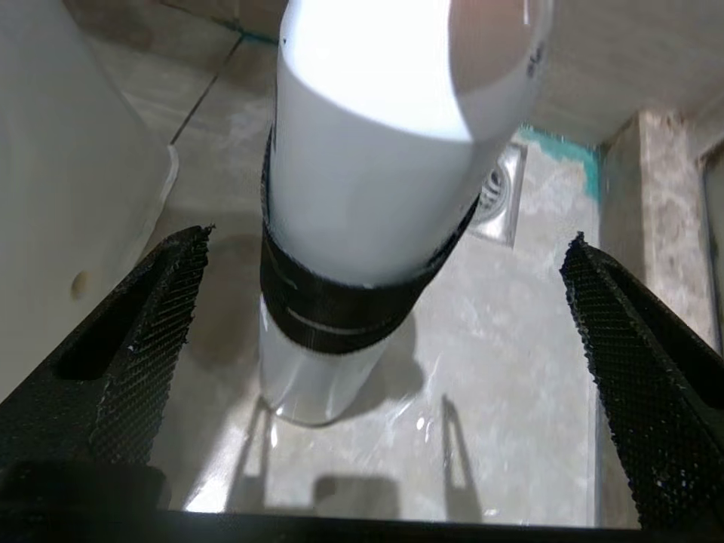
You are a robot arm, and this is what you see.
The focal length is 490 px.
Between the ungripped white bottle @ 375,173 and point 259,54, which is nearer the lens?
ungripped white bottle @ 375,173
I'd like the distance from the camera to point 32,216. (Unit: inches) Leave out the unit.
8.7
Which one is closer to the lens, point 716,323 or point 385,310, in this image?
point 385,310
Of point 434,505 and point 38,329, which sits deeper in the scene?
point 434,505
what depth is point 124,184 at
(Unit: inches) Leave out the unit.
11.7
